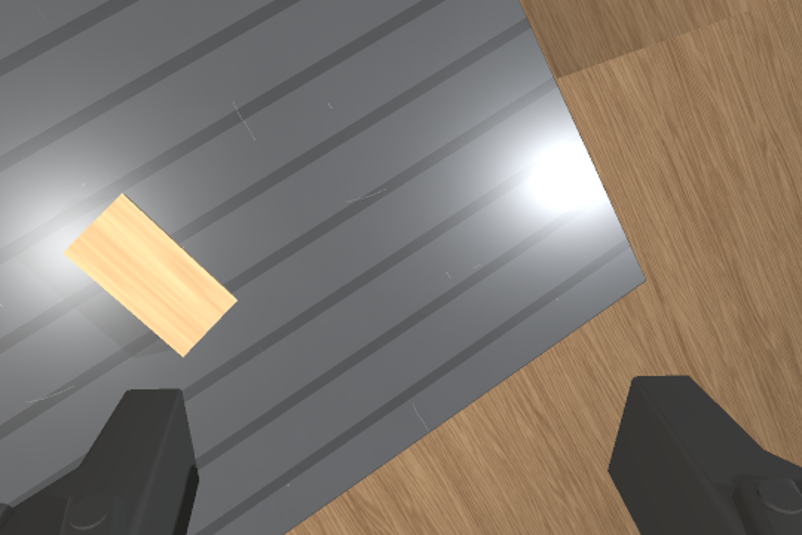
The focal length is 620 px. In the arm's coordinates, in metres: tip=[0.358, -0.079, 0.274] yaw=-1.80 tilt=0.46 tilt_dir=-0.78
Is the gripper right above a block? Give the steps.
Block: pixel (150, 275)
Spot straight below the gripper: (244, 279)
Gap right in the picture: about -0.049 m
Gap up in the picture: about 0.007 m
Picture right, in the arm's axes = (cos(yaw), sin(yaw)) = (cos(-1.80), sin(-1.80)) = (-0.227, -0.974)
Picture up, in the arm's axes = (-sin(yaw), cos(yaw)) = (0.974, -0.227)
Move = gap right * picture right + gap up * picture up = -0.049 * (-0.227, -0.974) + 0.007 * (0.974, -0.227) = (0.018, 0.046) m
Goal = tip + move = (0.358, -0.079) + (0.018, 0.046) = (0.376, -0.033) m
Length of the move = sqrt(0.018^2 + 0.046^2) = 0.049 m
Lined up (within 0.02 m)? 0.049 >= 0.02, so no
